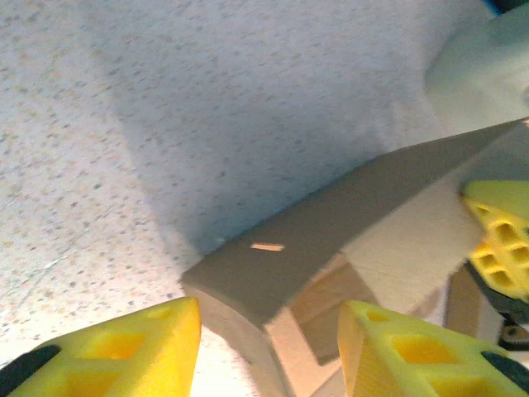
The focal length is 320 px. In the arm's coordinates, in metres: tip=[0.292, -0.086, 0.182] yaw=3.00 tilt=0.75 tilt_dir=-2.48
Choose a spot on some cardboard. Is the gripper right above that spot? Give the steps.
Cardboard: at (378, 237)
Spot straight below the gripper: (145, 252)
Error right in the picture ~ 0.076 m
Error up in the picture ~ 0.018 m
Picture right, in the arm's axes = (cos(yaw), sin(yaw)) = (cos(3.00), sin(3.00)) = (-0.990, 0.141)
Picture up, in the arm's axes = (-sin(yaw), cos(yaw)) = (-0.141, -0.990)
Move = error right * picture right + error up * picture up = 0.076 * (-0.990, 0.141) + 0.018 * (-0.141, -0.990) = (-0.078, -0.007) m
New position = tip + move = (0.292, -0.086) + (-0.078, -0.007) = (0.214, -0.093) m
Distance to move = sqrt((-0.078)**2 + (-0.007)**2) = 0.078 m
Lined up (within 0.02 m)? 0.078 >= 0.02, so no
